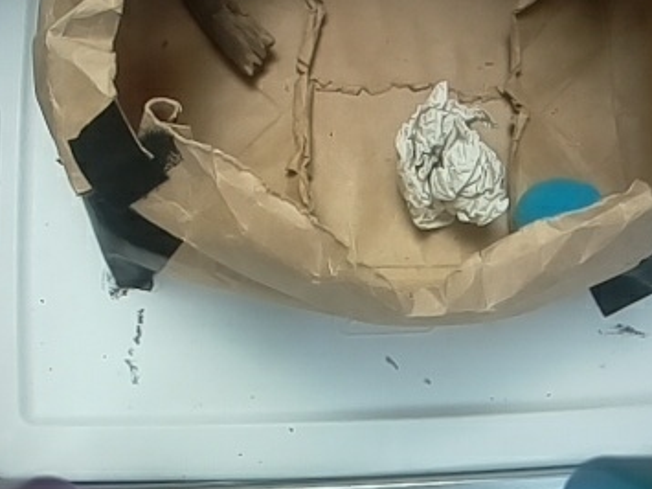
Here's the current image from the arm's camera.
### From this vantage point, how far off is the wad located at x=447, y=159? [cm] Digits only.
27.2

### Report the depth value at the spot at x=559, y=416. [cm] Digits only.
27.8

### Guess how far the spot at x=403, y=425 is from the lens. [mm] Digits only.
278

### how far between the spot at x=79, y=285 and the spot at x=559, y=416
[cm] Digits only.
23.8

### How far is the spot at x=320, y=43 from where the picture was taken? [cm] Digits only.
31.5

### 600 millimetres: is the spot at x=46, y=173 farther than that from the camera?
no

